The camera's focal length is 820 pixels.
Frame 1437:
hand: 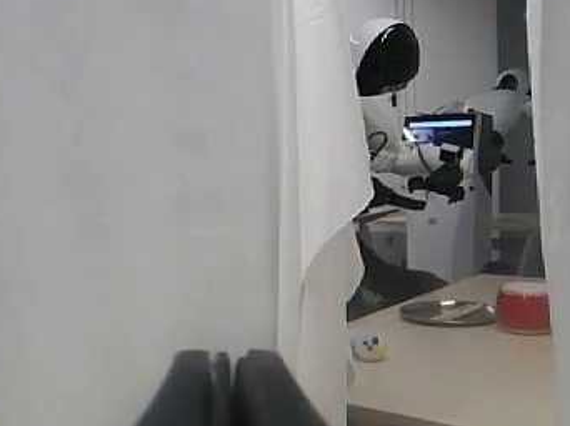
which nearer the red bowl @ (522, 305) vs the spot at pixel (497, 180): The red bowl @ (522, 305).
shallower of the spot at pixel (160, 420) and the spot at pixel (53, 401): The spot at pixel (160, 420).
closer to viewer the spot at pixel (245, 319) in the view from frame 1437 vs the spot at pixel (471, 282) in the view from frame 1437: The spot at pixel (245, 319) in the view from frame 1437.
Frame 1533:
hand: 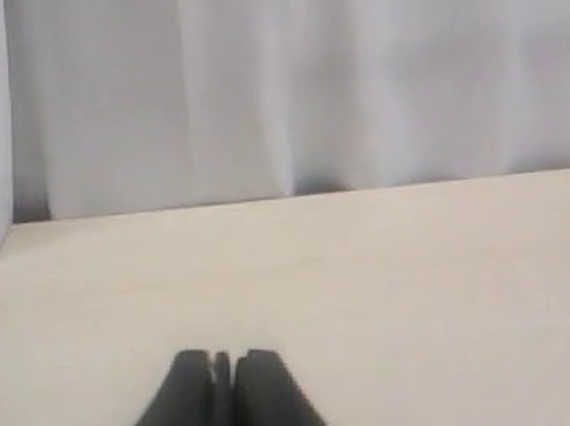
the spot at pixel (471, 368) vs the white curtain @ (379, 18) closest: The spot at pixel (471, 368).
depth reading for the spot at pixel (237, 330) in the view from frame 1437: 1.0m.
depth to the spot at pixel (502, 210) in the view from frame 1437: 3.4m.
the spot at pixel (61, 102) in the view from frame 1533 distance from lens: 0.6m.
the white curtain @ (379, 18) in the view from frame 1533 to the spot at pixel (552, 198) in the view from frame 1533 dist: 0.2m.
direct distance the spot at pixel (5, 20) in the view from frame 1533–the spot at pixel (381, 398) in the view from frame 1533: 0.4m.
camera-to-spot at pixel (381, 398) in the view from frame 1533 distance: 0.5m.
